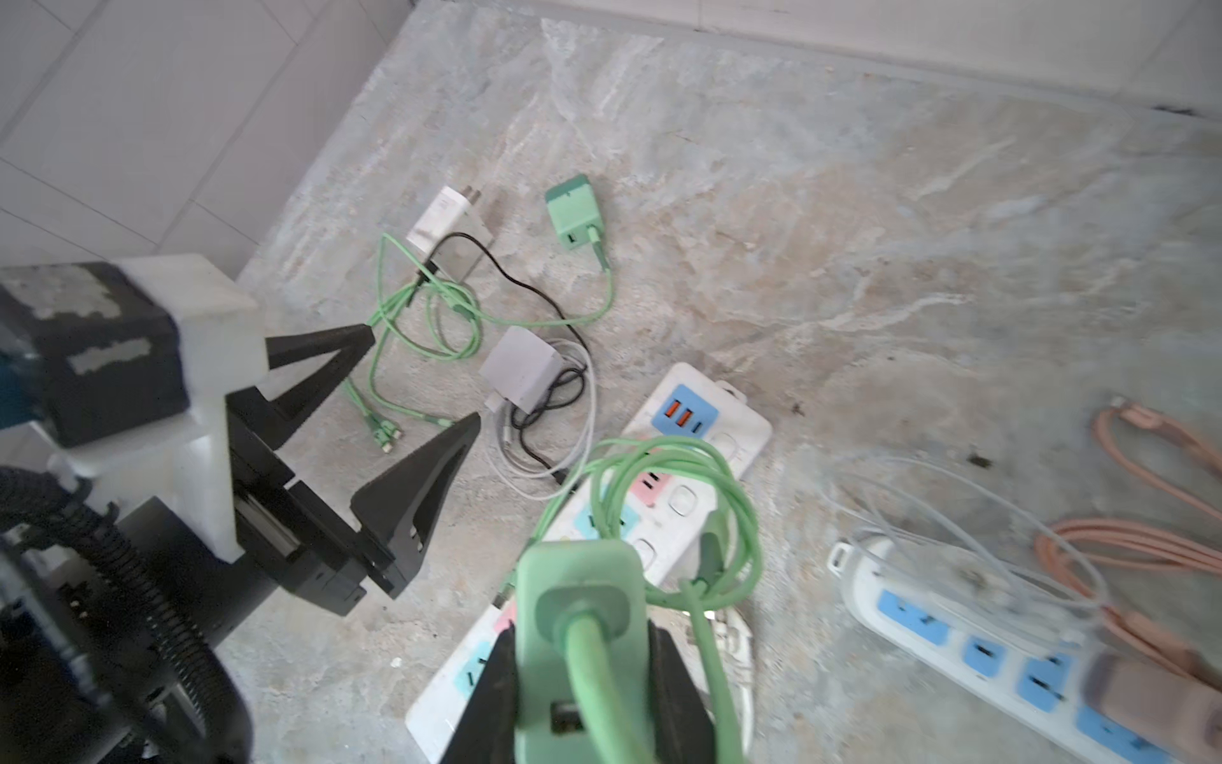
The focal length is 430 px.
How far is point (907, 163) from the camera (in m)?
0.327
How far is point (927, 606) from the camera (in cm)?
22.4
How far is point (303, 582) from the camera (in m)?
0.153
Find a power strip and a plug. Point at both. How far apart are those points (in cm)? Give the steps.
Power strip: at (697, 407), depth ≈ 29.1 cm
Plug: at (570, 200), depth ≈ 36.8 cm
Gap in the image plane ≈ 19.0 cm
Depth gap = 36.8 - 29.1 = 7.7 cm
Straight-line distance = sqrt(gap in the image plane^2 + depth gap^2) = sqrt(19.0^2 + 7.7^2) = 20.5 cm
